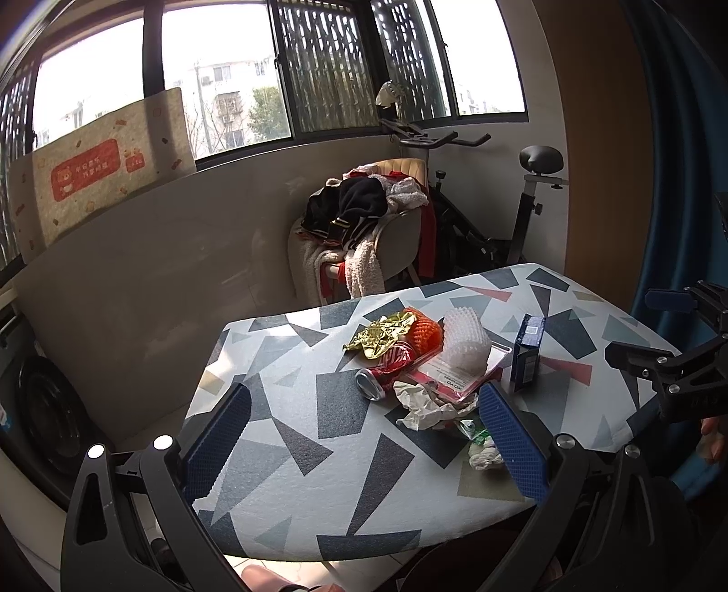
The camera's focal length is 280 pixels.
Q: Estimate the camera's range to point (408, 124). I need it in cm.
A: 129.3cm.
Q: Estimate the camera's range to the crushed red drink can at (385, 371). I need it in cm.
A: 40.0cm.
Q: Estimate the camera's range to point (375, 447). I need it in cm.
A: 34.7cm.
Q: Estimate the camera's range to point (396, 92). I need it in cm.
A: 145.2cm.
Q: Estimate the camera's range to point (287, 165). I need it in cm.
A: 122.4cm.
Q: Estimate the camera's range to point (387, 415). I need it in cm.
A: 39.5cm.
